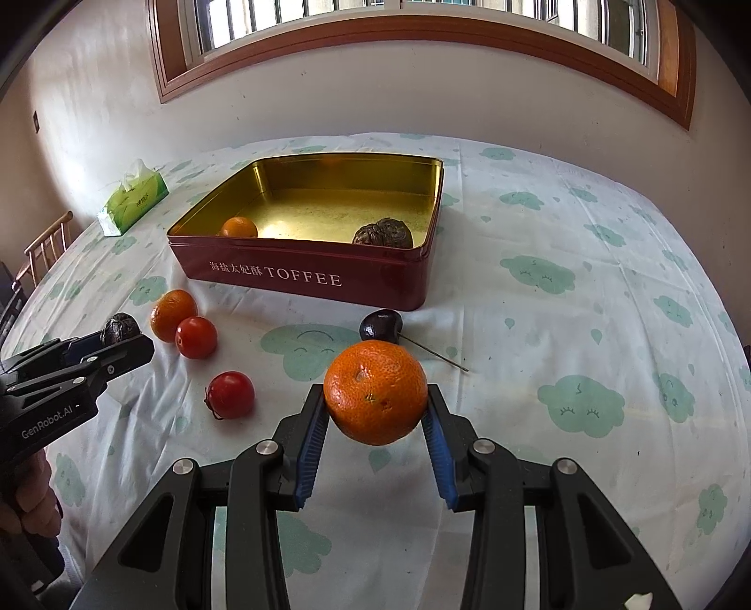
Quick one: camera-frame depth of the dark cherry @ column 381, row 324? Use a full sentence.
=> By my estimate, the dark cherry @ column 381, row 324 is 0.170m from the camera.
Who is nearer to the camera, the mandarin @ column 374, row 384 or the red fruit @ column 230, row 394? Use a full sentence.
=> For the mandarin @ column 374, row 384 versus the red fruit @ column 230, row 394, closer to the camera is the mandarin.
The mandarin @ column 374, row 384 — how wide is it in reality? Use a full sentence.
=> The real-world width of the mandarin @ column 374, row 384 is close to 0.038m.
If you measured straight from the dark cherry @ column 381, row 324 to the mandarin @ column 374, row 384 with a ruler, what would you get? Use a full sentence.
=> The direct distance between the dark cherry @ column 381, row 324 and the mandarin @ column 374, row 384 works out to 0.074m.
